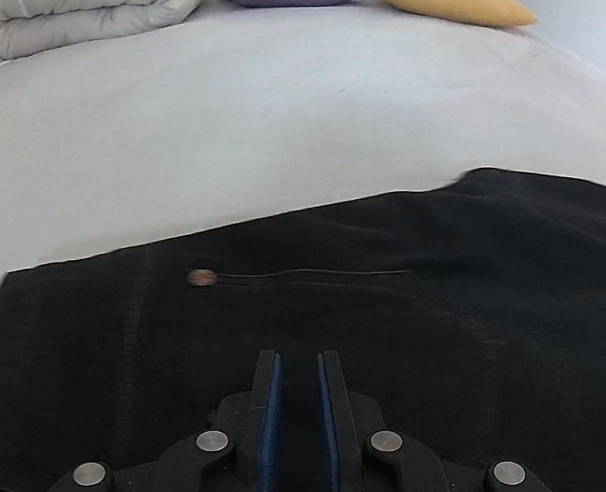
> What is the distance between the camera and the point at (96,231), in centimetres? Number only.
29.2
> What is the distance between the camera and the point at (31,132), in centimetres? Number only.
44.1
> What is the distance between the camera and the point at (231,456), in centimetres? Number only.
7.0
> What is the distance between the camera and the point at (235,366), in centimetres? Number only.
15.8
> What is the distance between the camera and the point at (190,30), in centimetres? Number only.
78.1
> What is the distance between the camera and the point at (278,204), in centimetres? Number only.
30.2
